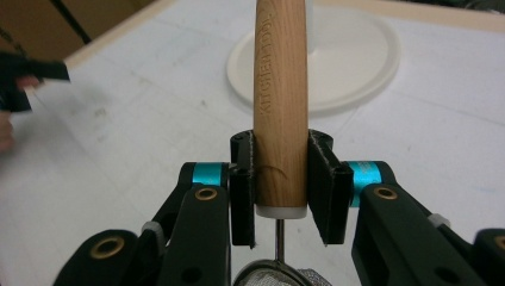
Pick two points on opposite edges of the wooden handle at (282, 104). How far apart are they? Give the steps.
True size: about 2.0 cm
Endpoints: (254, 104), (306, 104)
Size in pixels = 306 - 254 = 52 px
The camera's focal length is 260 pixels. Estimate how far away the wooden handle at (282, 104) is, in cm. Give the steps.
Depth = focal length * true size / size in pixels = 260 * 2.0 / 52 = 10.0 cm
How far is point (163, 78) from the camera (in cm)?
37.4
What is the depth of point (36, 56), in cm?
151.2
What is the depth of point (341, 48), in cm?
30.4
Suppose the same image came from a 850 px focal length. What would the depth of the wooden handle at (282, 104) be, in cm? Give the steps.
Depth = focal length * true size / size in pixels = 850 * 2.0 / 52 = 32.7 cm
